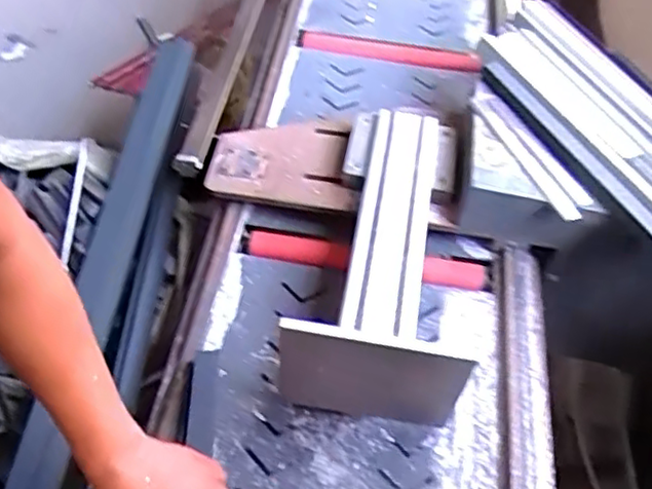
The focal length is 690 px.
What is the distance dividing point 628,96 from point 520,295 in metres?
0.321

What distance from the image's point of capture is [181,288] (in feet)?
3.001

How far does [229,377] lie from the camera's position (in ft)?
2.517

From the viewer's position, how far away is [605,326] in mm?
971

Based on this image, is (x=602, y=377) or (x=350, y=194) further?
(x=602, y=377)

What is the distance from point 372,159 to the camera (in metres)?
0.900

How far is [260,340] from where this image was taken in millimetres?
800

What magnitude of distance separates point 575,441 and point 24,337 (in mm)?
1237

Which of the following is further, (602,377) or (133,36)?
(133,36)

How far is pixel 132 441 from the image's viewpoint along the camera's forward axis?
584 millimetres

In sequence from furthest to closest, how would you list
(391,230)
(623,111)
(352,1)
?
(352,1), (623,111), (391,230)

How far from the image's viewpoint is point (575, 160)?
85.7cm

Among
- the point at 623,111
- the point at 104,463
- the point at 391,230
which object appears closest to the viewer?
the point at 104,463

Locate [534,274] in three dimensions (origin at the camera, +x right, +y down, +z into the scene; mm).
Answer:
(277, 40, 914)

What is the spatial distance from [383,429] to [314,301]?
184mm

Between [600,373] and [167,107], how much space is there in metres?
1.125

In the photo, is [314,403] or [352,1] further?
[352,1]

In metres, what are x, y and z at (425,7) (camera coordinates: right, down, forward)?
(0.188, -0.446, 1.294)

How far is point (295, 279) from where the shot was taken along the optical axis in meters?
0.866

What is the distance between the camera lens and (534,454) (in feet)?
2.427

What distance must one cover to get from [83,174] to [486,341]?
60.7 centimetres

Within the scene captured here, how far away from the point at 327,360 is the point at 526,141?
1.385 ft

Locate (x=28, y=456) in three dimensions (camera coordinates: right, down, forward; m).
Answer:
(-0.299, 0.213, 0.688)
